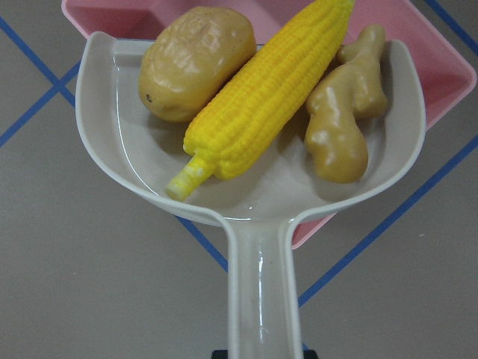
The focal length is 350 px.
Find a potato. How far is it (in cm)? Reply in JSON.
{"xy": [196, 59], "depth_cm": 20.4}
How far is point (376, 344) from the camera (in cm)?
41.0
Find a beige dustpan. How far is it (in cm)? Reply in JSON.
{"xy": [135, 143], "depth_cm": 22.7}
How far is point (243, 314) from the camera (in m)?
0.144
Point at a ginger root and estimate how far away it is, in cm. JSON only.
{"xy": [343, 112], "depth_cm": 21.7}
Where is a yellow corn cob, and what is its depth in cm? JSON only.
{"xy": [269, 98], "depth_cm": 20.7}
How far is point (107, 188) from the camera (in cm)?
42.2
